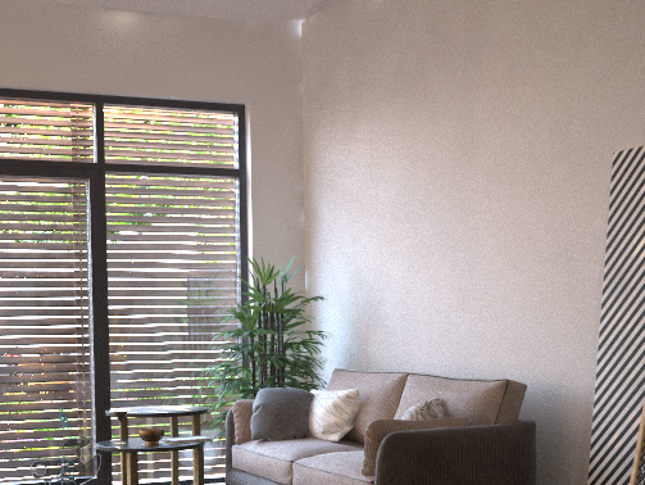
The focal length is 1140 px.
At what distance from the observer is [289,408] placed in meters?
7.08

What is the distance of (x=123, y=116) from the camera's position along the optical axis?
8605 millimetres

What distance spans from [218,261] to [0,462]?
224cm

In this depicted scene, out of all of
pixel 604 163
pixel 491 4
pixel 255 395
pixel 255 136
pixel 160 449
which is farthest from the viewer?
pixel 255 136

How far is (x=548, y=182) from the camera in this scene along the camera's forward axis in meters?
6.08

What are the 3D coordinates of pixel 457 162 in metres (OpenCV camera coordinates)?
(0.80, -0.47, 6.92)

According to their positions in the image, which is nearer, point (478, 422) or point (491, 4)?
point (478, 422)

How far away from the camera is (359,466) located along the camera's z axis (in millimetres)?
5805

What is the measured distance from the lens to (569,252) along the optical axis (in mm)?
5891

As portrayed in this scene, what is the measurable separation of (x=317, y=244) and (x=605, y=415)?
373 cm

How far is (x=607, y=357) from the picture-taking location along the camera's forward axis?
5422 millimetres

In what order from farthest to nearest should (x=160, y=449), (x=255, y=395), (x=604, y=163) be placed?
(x=255, y=395) → (x=160, y=449) → (x=604, y=163)

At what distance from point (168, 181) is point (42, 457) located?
227 cm

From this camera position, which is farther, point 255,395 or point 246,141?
point 246,141

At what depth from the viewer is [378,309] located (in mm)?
7797

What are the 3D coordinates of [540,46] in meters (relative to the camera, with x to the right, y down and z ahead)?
(1.15, -1.02, 6.19)

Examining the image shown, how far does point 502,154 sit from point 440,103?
781mm

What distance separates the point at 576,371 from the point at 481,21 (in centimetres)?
216

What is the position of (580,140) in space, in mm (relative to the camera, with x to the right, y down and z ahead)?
(1298, -505, 5853)

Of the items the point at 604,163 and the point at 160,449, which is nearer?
the point at 604,163

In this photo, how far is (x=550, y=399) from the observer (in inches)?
236

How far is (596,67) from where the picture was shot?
227 inches

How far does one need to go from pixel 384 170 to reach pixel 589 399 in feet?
8.56
